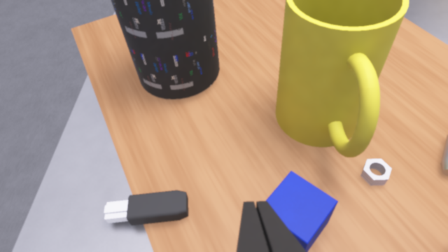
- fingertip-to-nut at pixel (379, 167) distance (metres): 0.139
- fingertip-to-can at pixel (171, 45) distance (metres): 0.151
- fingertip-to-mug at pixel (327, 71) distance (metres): 0.102
